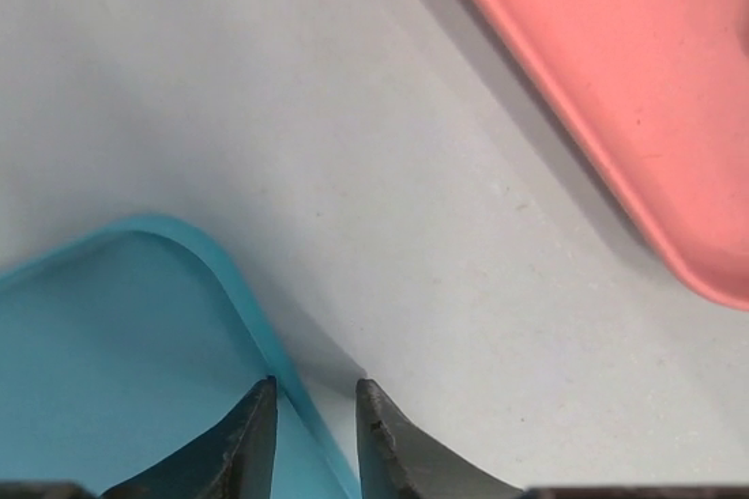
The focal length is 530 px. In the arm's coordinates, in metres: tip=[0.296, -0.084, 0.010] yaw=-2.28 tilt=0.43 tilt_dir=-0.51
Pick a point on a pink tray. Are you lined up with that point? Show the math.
Pink tray: pixel (647, 76)
Going straight down, the gripper lands at: (315, 383)
Gap right in the image ≈ 0.071 m
Gap up in the image ≈ 0.080 m
Image right, in the arm's axes = (cos(yaw), sin(yaw)) = (cos(-2.28), sin(-2.28)) = (-0.651, -0.759)
Image up, in the arm's axes = (-sin(yaw), cos(yaw)) = (0.759, -0.651)
Move = gap right · image right + gap up · image up = 0.071 · (-0.651, -0.759) + 0.080 · (0.759, -0.651) = (0.014, -0.106) m
Target = tip + move = (0.296, -0.084) + (0.014, -0.106) = (0.310, -0.190) m
Length of the move = √(0.014² + (-0.106)²) = 0.107 m
Lined up (within 0.02 m)? 0.107 ≥ 0.02, so no
